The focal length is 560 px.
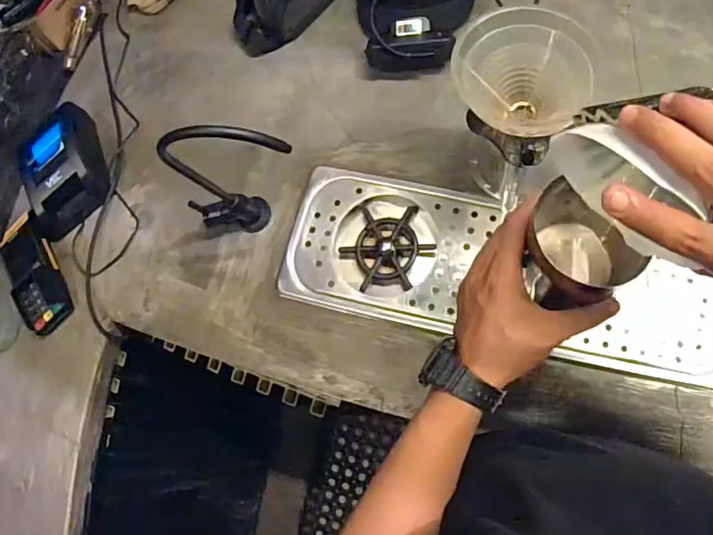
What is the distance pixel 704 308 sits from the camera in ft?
1.713

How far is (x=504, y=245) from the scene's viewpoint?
0.400 metres

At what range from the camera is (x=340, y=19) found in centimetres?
71.5

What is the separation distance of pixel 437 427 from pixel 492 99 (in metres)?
0.290

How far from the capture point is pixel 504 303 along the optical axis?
15.79 inches

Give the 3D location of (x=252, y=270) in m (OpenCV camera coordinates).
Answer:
(-0.125, 0.003, 0.658)

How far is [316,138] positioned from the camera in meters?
0.680

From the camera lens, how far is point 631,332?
531mm

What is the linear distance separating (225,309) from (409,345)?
0.224m

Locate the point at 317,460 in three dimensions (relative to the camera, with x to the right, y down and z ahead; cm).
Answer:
(-11.6, 48.2, 137.1)

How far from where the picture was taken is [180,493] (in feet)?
3.456

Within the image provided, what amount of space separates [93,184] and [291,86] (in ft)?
0.973

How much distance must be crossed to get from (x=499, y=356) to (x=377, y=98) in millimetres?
398

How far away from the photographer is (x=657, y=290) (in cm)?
53.4

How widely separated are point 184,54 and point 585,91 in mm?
582

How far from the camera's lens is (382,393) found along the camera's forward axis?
0.589 m

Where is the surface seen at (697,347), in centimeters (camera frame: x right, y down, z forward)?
(36.1, 8.7, 51.3)
